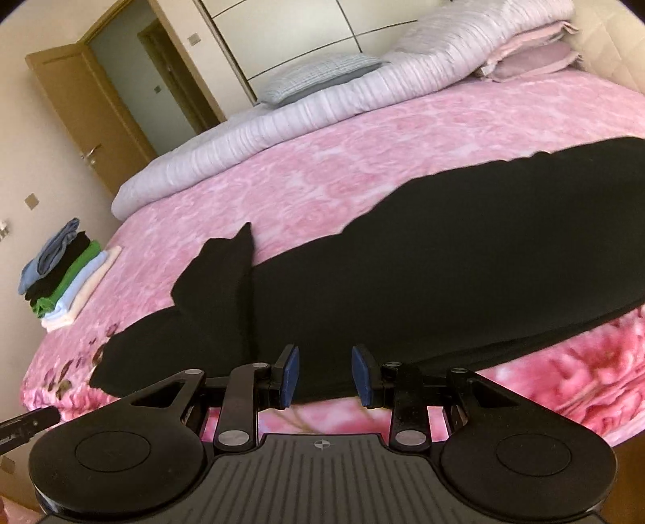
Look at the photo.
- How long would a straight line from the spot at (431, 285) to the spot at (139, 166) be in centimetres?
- That's roughly 243.7 centimeters.
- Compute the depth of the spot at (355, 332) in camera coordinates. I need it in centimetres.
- Estimated at 25.5 centimeters.
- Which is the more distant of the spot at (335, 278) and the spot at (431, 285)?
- That's the spot at (335, 278).
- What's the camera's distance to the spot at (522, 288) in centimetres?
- Roughly 20.8 centimeters from the viewpoint.
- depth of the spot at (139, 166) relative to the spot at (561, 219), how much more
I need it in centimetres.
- Looks like 169.2 centimeters.
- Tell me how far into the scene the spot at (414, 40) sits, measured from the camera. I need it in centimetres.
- The depth is 86.8 centimeters.
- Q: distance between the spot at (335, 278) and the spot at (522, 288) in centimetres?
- Best guess: 18.3 centimeters.
